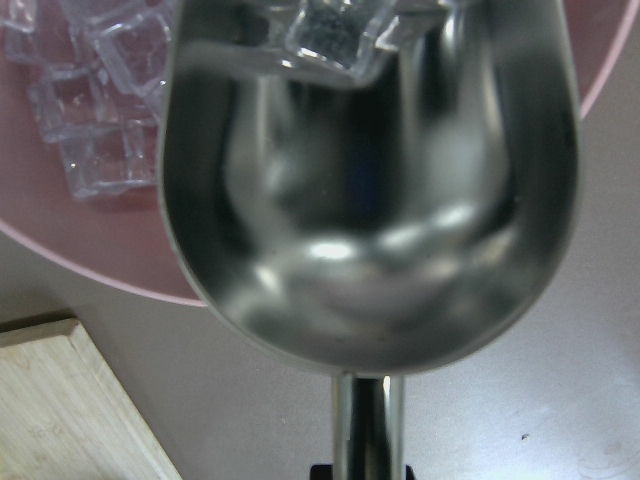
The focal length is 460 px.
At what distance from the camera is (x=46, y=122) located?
15.8cm

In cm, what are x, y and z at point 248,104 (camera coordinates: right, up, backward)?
(-2.0, 3.8, -12.9)

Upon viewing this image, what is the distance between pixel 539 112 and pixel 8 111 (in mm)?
162

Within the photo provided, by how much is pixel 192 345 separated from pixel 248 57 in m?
0.21

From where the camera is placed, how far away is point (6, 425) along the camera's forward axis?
0.29 m

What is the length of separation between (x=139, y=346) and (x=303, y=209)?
0.21m

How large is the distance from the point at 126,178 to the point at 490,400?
0.984ft

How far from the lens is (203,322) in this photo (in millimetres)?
285

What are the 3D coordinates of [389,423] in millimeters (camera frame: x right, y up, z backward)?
(16, -44, -109)

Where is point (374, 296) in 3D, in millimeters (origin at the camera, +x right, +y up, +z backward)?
(14, -15, -119)

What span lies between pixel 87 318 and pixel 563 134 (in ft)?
0.88

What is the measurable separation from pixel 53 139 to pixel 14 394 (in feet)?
0.66

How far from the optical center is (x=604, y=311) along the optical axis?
30.9cm

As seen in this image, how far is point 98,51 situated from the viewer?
0.15 m

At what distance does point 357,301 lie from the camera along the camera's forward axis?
118 mm

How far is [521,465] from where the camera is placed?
389 mm

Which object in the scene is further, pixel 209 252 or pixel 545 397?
pixel 545 397

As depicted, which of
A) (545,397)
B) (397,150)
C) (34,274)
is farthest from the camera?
(545,397)

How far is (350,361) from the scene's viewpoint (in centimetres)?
10.6

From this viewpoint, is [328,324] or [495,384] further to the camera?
[495,384]

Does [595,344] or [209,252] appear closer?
[209,252]

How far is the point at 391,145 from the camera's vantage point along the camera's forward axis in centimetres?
13.4

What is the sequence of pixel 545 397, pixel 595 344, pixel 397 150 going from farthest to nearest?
1. pixel 545 397
2. pixel 595 344
3. pixel 397 150
